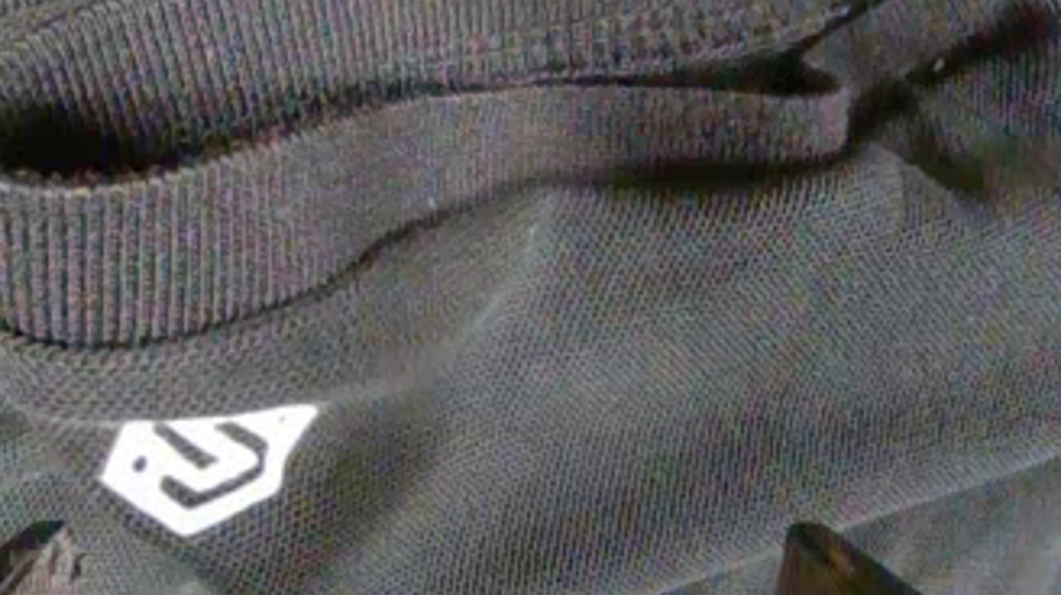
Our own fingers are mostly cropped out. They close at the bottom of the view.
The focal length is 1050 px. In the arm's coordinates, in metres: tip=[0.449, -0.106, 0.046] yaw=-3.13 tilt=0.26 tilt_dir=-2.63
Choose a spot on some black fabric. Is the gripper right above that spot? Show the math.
Black fabric: at (965, 279)
Spot straight below the gripper: (346, 320)
Offset right in the image ≈ 0.089 m
Offset up in the image ≈ 0.003 m
Image right, in the arm's axes = (cos(yaw), sin(yaw)) = (cos(-3.13), sin(-3.13)) = (-1.000, -0.012)
Image up, in the arm's axes = (-sin(yaw), cos(yaw)) = (0.012, -1.000)
Move = offset right · image right + offset up · image up = 0.089 · (-1.000, -0.012) + 0.003 · (0.012, -1.000) = (-0.089, -0.004) m
Goal = tip + move = (0.449, -0.106) + (-0.089, -0.004) = (0.360, -0.110) m
Length of the move = √((-0.089)² + (-0.004)²) = 0.089 m
Lined up (within 0.02 m)? 0.089 ≥ 0.02, so no
